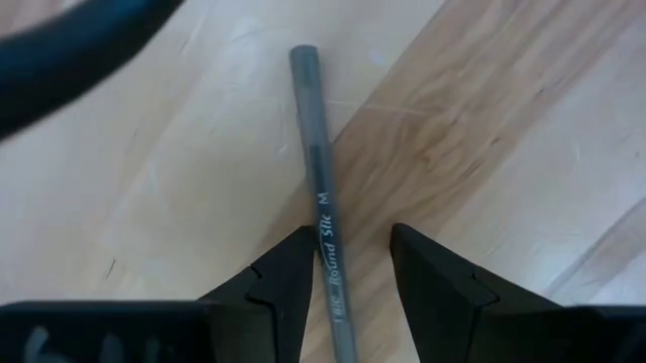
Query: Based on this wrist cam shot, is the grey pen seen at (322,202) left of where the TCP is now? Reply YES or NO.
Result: YES.
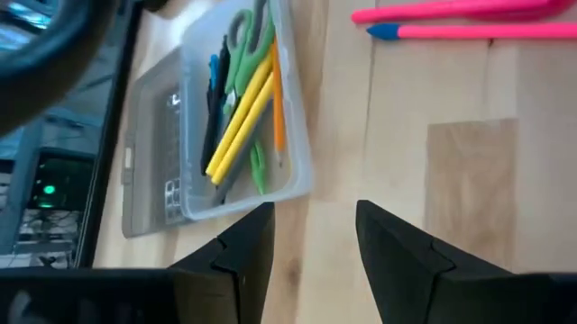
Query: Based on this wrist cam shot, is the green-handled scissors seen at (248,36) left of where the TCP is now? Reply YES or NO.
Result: YES.
